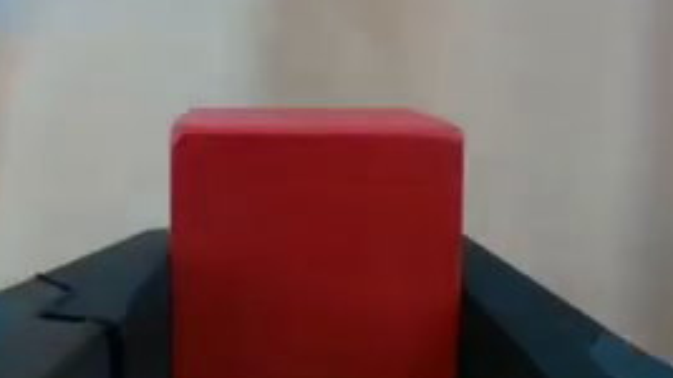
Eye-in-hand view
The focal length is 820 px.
Input: Tell me how far into the scene the surface at (255,104) sits, measured from the camera. Roughly is fine. Spell it out.
Output: One hundred ninety-four millimetres
Input: Where in the image can you see a red cube?
Output: (313,250)
Input: What's the depth of the surface at (225,354) in this frame? Roughly is fine. Spell it out.
Output: Eighty-three millimetres
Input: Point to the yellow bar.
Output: No yellow bar in this image
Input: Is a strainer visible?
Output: No
